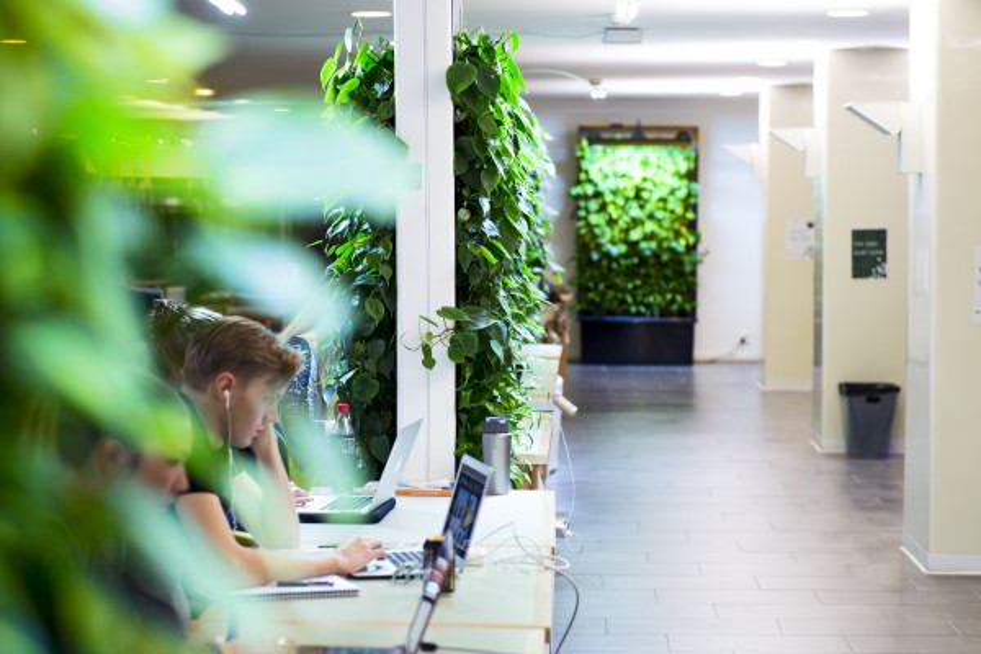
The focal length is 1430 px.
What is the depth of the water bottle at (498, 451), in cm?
484.8
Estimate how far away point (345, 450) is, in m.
5.512
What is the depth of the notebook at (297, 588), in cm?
341.2
